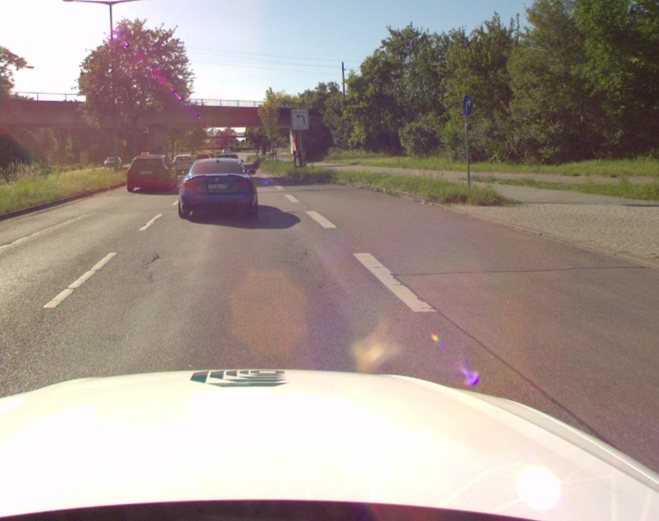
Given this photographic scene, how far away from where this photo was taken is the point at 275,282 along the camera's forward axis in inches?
276

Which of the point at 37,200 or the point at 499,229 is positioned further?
the point at 37,200

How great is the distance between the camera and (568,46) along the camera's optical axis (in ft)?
75.5

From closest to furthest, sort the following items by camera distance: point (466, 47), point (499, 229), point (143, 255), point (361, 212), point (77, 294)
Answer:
point (77, 294) < point (143, 255) < point (499, 229) < point (361, 212) < point (466, 47)

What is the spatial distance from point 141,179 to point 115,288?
16212 millimetres

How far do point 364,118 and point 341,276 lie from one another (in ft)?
169

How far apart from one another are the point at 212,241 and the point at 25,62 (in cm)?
6939

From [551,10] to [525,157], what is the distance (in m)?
6.27

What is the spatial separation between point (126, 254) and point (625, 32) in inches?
701

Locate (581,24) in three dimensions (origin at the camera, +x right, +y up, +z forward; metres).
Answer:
(8.47, 8.01, 20.31)

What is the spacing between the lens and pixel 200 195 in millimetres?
12197

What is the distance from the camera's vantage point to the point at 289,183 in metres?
27.7

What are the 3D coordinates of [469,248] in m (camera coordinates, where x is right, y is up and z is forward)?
(2.04, 0.24, 9.37)

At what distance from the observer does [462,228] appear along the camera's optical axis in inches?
453

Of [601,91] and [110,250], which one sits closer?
[110,250]

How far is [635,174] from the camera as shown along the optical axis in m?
19.5

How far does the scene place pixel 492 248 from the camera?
9.42 meters

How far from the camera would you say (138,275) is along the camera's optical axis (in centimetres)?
721

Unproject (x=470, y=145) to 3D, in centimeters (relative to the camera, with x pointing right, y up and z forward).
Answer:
(666, 558, 2905)

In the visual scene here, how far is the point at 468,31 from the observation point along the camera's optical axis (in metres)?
30.0

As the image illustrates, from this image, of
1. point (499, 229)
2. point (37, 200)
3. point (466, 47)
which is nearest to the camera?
point (499, 229)

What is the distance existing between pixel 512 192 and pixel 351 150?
139 feet

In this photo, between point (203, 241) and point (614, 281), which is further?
point (203, 241)
